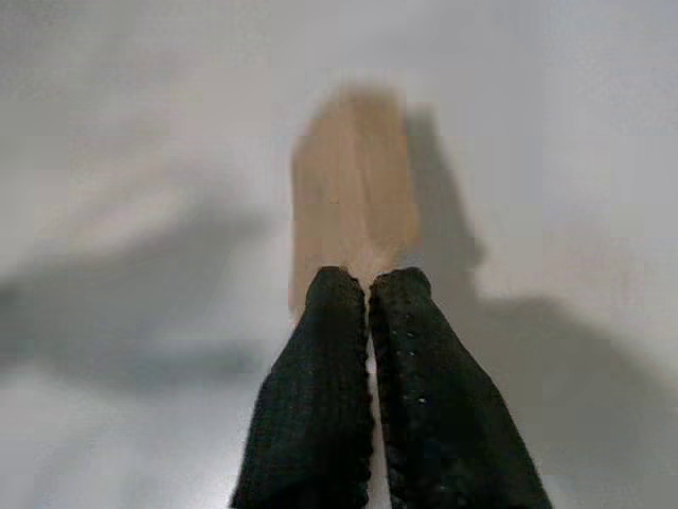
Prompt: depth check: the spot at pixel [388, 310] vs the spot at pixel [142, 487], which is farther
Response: The spot at pixel [142, 487].

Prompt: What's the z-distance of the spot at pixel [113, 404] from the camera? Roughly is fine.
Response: 7 inches.

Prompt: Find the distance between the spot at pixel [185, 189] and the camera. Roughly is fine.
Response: 9 inches.

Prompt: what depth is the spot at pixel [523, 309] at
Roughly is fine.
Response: 5 inches.

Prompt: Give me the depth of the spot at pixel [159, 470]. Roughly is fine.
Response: 6 inches.

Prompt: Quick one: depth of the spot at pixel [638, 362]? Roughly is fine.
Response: 5 inches.

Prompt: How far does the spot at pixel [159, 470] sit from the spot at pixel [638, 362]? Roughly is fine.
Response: 6 inches.

